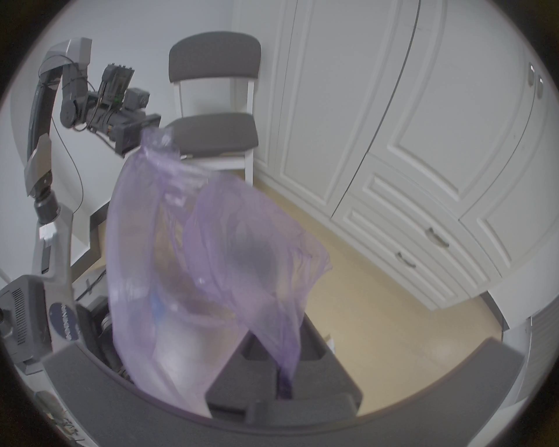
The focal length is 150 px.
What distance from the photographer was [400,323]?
50.6cm

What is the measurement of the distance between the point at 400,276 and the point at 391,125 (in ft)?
2.18

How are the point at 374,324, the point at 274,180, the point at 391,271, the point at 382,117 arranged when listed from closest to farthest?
the point at 382,117 < the point at 374,324 < the point at 391,271 < the point at 274,180

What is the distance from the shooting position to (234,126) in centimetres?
45.2

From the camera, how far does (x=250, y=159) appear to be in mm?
436

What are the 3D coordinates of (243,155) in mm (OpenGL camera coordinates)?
(-111, 209, -435)

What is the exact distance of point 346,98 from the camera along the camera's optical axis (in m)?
0.38

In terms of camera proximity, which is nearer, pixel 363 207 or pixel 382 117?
pixel 382 117

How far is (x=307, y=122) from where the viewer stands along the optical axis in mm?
526

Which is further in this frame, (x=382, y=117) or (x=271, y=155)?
(x=271, y=155)

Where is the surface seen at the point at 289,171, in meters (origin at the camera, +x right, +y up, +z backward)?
(0.053, 0.269, -0.748)

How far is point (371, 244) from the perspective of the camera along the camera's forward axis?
63.4 cm

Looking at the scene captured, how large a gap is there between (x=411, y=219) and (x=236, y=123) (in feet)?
2.38

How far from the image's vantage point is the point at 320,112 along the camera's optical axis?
1.533ft

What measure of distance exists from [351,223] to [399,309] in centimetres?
49.6

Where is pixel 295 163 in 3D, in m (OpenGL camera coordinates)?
(0.080, 0.290, -0.689)

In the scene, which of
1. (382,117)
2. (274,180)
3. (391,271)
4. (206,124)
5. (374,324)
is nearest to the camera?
(382,117)

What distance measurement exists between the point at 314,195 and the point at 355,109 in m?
0.42

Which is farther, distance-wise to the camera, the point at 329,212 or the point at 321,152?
the point at 329,212

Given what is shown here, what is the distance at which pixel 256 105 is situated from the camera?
62.0 centimetres

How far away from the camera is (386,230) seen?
54.1 cm

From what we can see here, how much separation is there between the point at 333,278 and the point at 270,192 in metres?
0.60

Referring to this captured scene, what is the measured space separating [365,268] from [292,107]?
2.643ft
